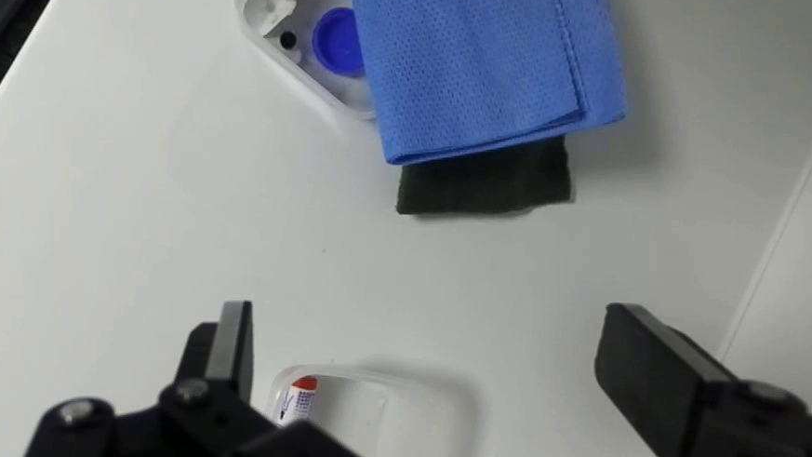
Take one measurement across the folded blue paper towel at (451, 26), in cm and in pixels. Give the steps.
Physical size ≈ 13.2 cm
Opposite edges: (358, 42), (608, 0)
Size in pixels = √((608 − 358)² + (42 − 0)²) = 254 px
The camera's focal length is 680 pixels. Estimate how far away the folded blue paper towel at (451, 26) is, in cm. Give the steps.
Distance = focal length × physical size ÷ size in pixels = 680 × 13.2 ÷ 254 = 35.3 cm
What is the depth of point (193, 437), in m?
0.105
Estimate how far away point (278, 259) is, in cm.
41.8
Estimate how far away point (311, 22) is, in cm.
41.0
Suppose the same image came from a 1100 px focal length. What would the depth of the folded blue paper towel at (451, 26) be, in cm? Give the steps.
Distance = focal length × physical size ÷ size in pixels = 1100 × 13.2 ÷ 254 = 57.2 cm
